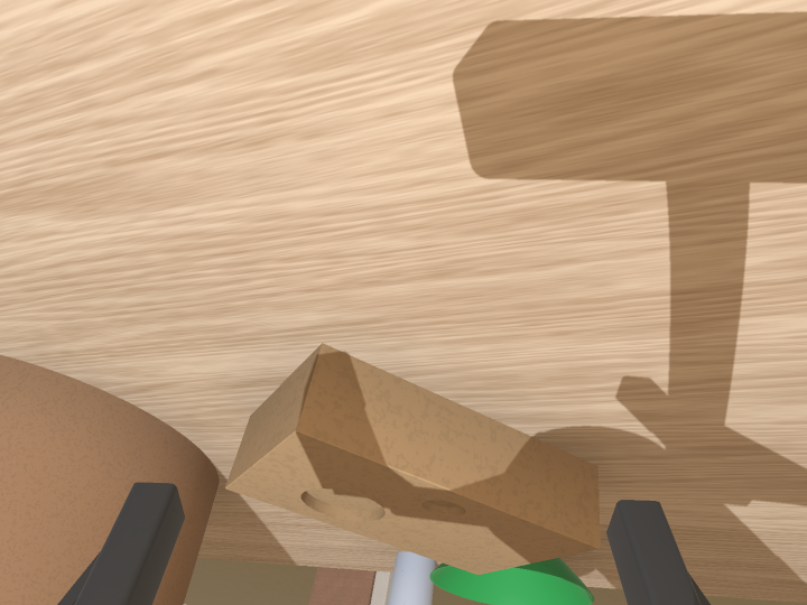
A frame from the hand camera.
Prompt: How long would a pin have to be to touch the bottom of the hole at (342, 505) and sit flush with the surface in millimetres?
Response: 5

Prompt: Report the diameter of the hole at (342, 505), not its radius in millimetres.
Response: 37

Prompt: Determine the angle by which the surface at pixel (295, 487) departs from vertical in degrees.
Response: 89

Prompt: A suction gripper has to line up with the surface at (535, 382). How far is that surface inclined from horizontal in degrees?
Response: 0

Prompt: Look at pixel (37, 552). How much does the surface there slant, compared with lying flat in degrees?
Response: 87

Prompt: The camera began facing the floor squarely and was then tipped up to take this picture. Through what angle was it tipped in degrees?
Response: 53

